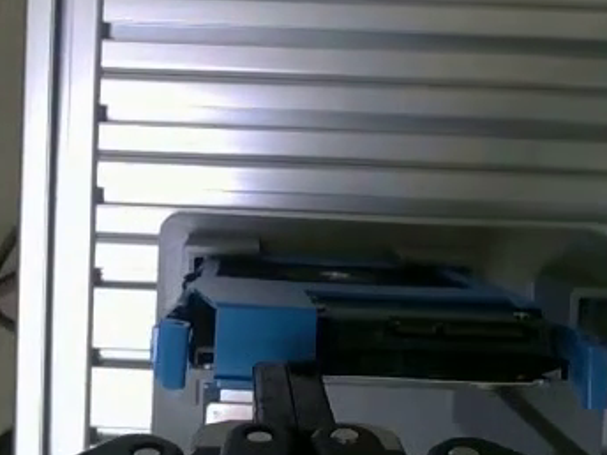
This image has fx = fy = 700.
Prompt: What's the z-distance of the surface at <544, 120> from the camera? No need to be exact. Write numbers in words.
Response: Three hundred forty-four millimetres.

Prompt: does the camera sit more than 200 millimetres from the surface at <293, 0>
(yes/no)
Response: Yes.

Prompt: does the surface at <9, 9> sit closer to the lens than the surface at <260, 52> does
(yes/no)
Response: No.

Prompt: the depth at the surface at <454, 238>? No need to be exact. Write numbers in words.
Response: Three hundred forty-two millimetres.

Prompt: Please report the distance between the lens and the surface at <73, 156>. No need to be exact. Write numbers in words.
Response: Three hundred twenty-six millimetres.

